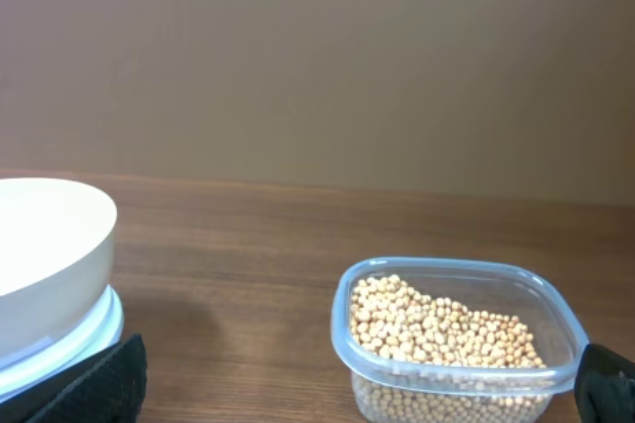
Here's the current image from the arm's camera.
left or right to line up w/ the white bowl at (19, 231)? My answer: left.
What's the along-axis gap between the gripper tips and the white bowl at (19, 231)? 23.1 cm more.
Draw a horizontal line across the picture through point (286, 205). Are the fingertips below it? Yes.
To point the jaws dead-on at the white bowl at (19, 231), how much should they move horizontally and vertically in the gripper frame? You'd move 27.0 cm left and 9.4 cm down.
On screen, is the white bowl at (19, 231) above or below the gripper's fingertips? The white bowl at (19, 231) appears above the gripper's fingertips in the photo.
